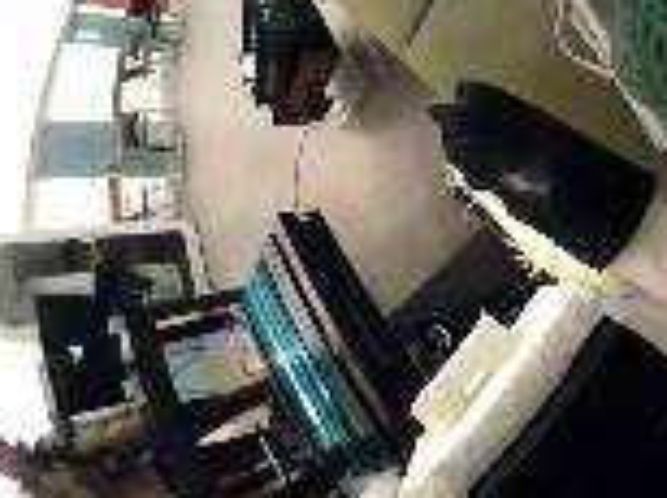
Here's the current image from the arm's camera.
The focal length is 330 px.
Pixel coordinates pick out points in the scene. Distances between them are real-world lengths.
[request] Determine the distance from the spot at pixel (158, 201) to the spot at pixel (573, 28).
[reply] 16.3 feet
[request] Give me the depth of the spot at pixel (158, 201).
[reply] 14.4 feet
[request] Estimate depth: the spot at pixel (197, 400).
[reply] 5.4 feet
